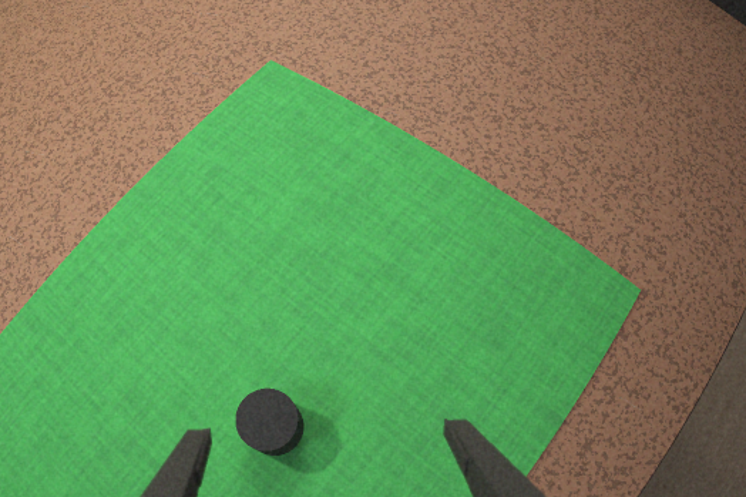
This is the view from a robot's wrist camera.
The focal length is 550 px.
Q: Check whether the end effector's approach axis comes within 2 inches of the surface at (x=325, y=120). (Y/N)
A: N
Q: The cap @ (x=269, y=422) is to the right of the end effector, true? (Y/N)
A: N
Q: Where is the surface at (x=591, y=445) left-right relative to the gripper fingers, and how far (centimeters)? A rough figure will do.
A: Roughly 18 centimeters right.
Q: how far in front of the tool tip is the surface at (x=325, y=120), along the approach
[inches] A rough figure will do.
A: About 13 inches.
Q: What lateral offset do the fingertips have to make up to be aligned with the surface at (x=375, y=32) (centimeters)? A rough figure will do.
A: Around 7 centimeters right.
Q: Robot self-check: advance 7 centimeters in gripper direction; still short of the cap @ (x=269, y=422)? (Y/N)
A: Y
